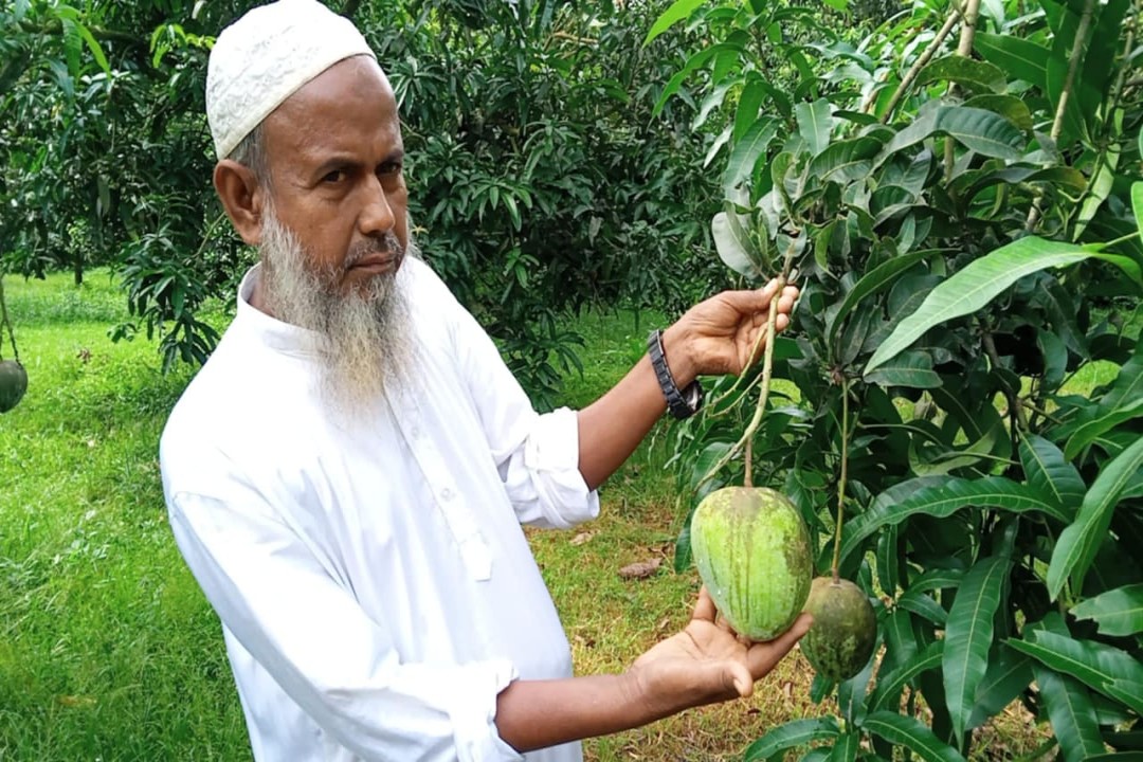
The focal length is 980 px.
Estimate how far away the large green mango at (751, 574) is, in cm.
94.2
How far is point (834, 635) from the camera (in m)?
1.024
